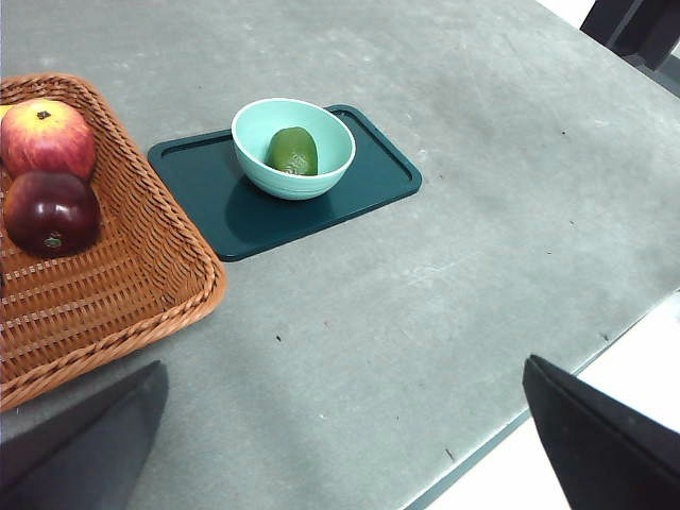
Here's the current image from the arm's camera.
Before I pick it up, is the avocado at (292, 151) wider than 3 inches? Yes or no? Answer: no
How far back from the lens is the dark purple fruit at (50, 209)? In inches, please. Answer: 13.6 inches
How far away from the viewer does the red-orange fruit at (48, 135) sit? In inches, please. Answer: 14.7 inches
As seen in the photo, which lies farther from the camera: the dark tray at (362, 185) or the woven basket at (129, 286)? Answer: the dark tray
